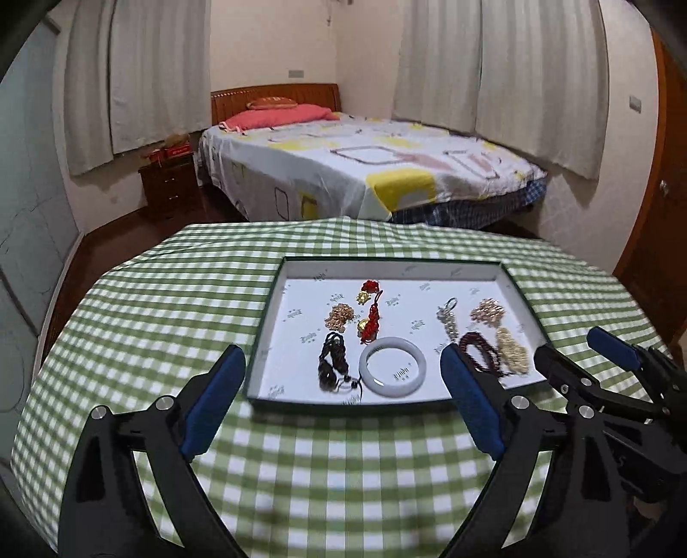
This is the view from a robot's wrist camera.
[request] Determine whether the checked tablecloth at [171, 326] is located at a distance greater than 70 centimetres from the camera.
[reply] No
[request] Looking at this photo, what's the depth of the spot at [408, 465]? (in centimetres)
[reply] Approximately 18.1 centimetres.
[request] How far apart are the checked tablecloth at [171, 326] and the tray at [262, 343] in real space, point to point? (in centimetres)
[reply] Approximately 15.1 centimetres.
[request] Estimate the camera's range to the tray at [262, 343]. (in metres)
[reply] 0.264 metres.
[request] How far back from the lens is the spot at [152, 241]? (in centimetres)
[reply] About 148.7 centimetres.
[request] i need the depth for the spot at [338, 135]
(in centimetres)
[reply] I'd estimate 111.3 centimetres.
